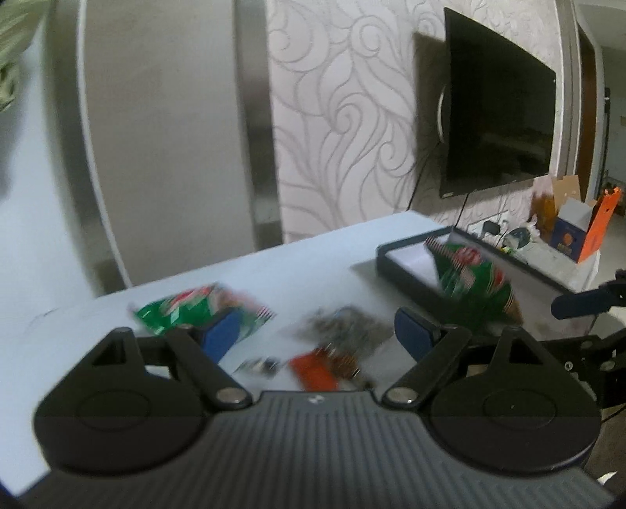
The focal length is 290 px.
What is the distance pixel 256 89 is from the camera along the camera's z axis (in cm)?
44.3

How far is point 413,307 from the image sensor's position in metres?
0.345

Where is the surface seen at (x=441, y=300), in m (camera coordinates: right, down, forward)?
(0.139, 0.067, 0.299)

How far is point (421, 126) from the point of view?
28.06 inches

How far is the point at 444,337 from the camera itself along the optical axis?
9.1 cm

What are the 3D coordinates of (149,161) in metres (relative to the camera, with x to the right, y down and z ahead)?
(-0.283, -0.134, 0.418)

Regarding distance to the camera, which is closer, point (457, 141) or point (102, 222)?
point (102, 222)

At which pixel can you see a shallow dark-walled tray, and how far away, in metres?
(407, 280), 0.354 metres

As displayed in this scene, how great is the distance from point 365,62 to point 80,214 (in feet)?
2.182

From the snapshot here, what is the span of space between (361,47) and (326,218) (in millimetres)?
420

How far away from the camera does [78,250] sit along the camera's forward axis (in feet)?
1.434

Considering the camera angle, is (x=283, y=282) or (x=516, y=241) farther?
(x=516, y=241)

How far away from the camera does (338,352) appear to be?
10.48 inches

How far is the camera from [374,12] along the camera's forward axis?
52.2 centimetres

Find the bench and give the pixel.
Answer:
[313,259]

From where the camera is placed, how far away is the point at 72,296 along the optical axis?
1.484 ft

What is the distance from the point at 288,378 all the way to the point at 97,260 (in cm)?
42.0

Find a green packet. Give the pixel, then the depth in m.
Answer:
(200,309), 0.245 m

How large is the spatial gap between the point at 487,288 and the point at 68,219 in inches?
26.87

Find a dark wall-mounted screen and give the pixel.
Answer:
(497, 125)

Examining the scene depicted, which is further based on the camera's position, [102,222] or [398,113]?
[398,113]
